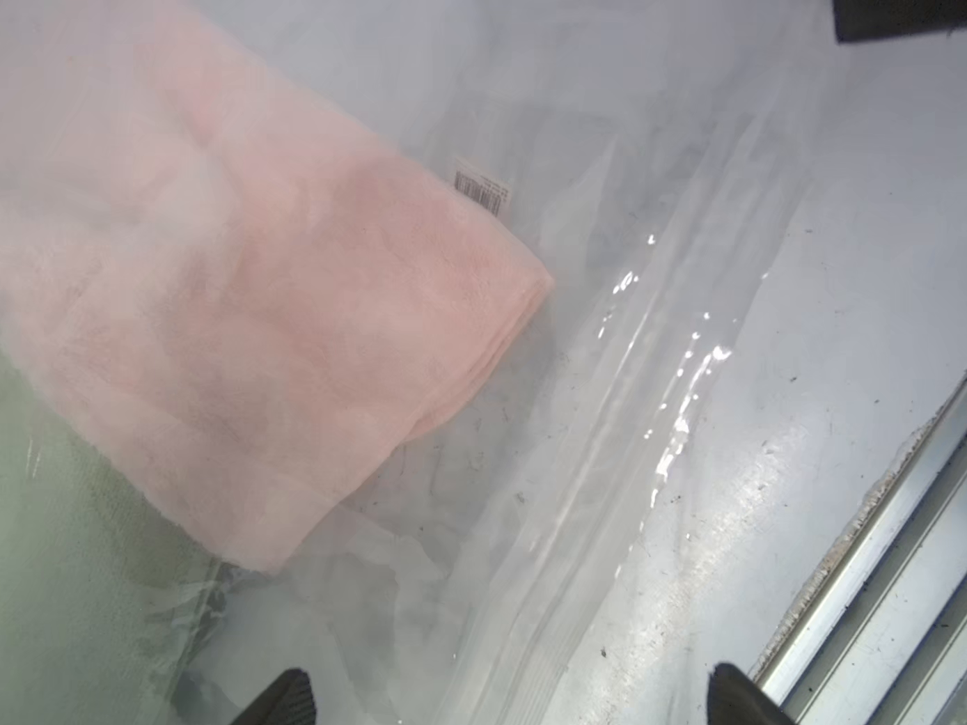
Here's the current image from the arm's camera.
tool tip to the pink towel at (70, 196) (inches) ... 10.1
L/R offset from the gripper to the green towel at (1, 587) (inches) ... left 8.2
remaining end effector advance to the green towel at (1, 587) (inches) ... 3.4
